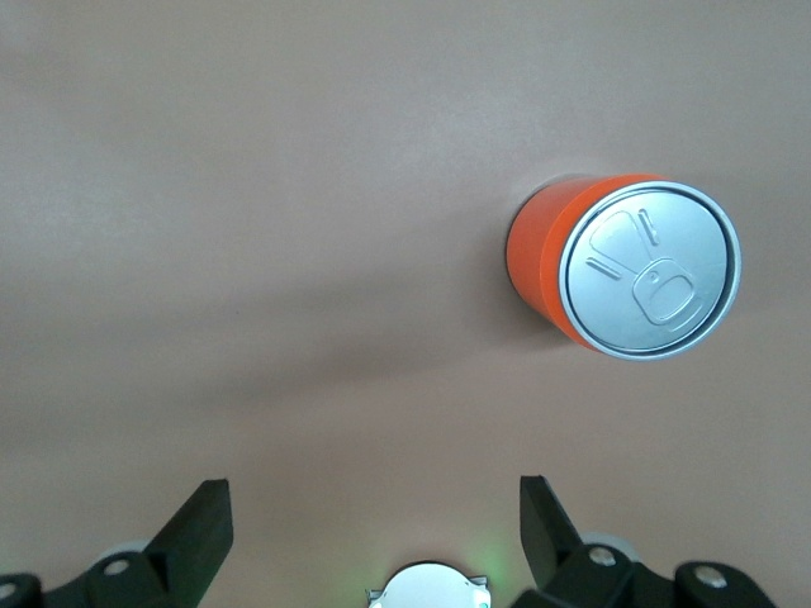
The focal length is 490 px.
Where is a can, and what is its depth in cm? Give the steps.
Position in the image: (626, 260)
Edges: (624, 175), (624, 359)
Size in pixels = 359 - 175 = 184 px
True size ≈ 16.7 cm
Distance from the camera = focal length * true size / size in pixels = 490 * 16.7 / 184 = 44.5 cm
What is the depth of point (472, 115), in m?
0.59
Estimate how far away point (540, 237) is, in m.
0.49
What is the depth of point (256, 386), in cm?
68.0
